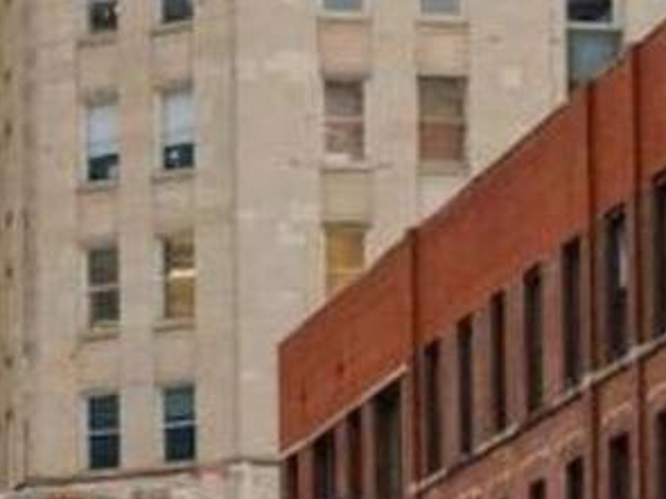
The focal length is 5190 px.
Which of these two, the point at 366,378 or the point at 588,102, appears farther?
the point at 366,378

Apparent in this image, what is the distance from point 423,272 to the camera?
243ft

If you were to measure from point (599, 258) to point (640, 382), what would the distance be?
99.7 inches

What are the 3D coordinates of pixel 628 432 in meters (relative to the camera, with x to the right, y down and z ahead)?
(3.59, 2.22, 63.11)

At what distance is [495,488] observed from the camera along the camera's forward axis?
230 feet

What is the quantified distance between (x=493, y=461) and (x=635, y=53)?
373 inches

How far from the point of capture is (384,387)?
76.5 meters

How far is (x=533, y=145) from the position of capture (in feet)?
223

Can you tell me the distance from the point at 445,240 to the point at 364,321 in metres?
5.71

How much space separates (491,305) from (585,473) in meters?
5.69

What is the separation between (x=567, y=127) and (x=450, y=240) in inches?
271

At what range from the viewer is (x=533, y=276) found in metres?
68.0

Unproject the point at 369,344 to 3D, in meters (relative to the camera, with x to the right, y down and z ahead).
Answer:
(0.54, 1.42, 77.76)

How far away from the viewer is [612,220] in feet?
210

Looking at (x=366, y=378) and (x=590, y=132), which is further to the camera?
(x=366, y=378)

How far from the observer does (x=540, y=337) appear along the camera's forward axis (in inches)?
2665

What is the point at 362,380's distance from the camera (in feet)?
257

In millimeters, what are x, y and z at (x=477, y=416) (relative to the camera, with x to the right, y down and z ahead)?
(1974, 2284, 71058)

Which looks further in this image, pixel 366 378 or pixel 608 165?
pixel 366 378

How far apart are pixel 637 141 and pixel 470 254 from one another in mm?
9164

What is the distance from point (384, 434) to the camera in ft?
255
